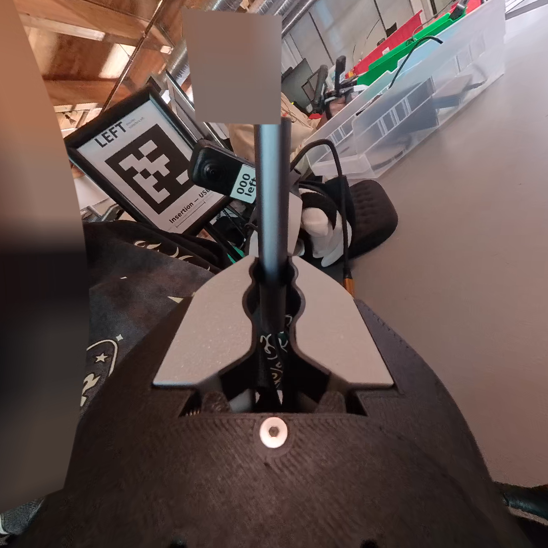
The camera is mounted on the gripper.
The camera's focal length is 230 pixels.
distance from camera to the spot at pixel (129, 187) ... 21.3 inches
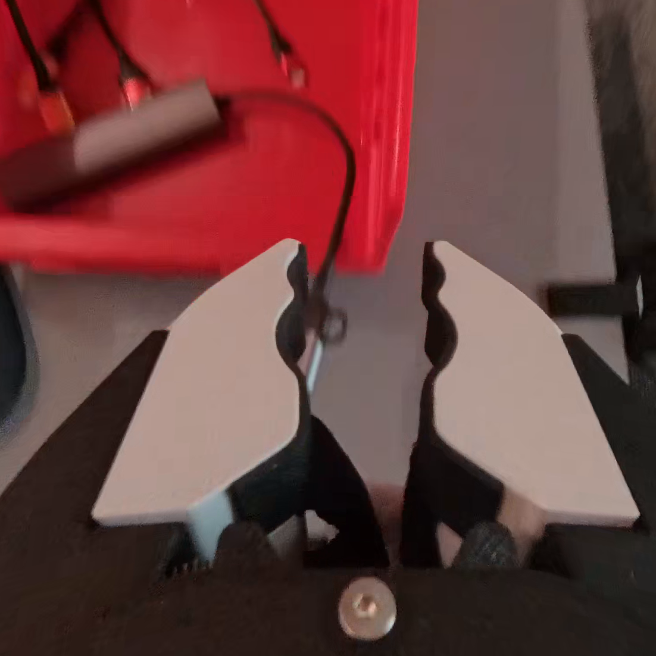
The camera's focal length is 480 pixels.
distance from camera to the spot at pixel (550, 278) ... 9.2 inches
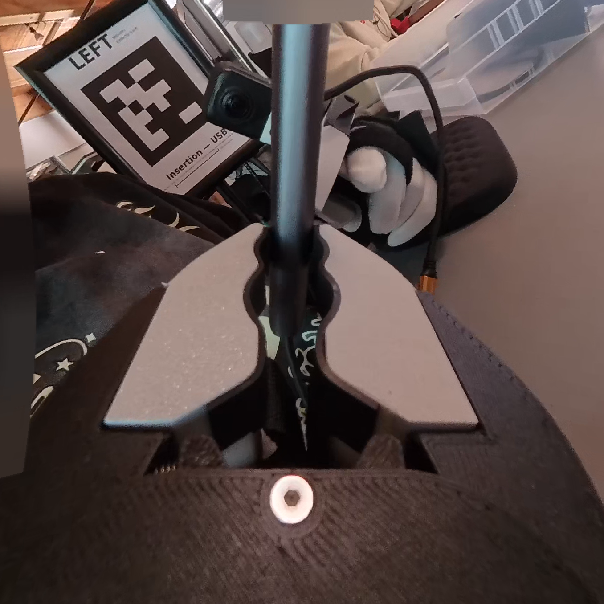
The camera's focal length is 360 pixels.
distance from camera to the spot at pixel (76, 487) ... 2.3 inches
